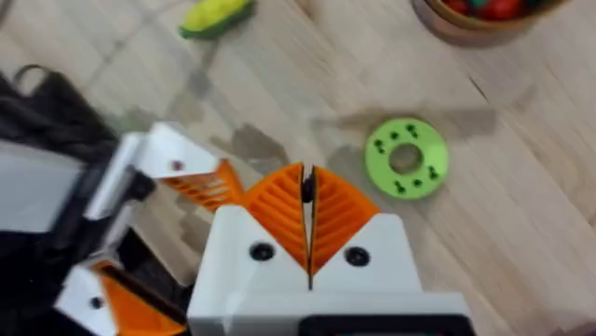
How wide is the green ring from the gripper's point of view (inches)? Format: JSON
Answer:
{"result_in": 3.5}
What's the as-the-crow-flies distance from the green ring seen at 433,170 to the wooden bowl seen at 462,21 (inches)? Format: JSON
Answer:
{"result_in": 6.1}
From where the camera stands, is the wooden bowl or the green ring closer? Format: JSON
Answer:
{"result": "wooden bowl"}
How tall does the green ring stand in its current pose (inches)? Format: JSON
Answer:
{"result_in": 0.9}
